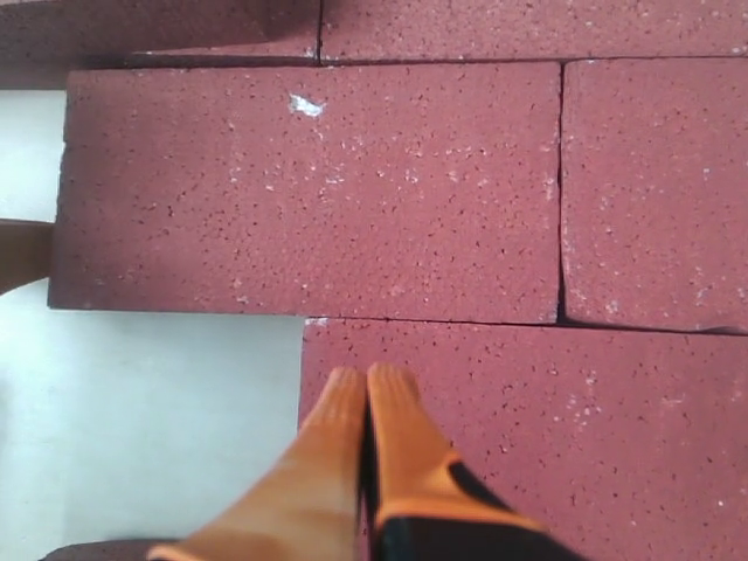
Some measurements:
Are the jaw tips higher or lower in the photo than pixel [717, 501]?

Higher.

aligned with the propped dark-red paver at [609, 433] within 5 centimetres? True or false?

False.

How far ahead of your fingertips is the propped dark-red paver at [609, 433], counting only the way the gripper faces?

98 millimetres.

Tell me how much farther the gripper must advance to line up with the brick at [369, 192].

157 millimetres.

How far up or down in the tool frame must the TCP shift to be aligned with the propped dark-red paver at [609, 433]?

Down: 81 millimetres.

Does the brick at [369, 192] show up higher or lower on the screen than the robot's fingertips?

Higher.

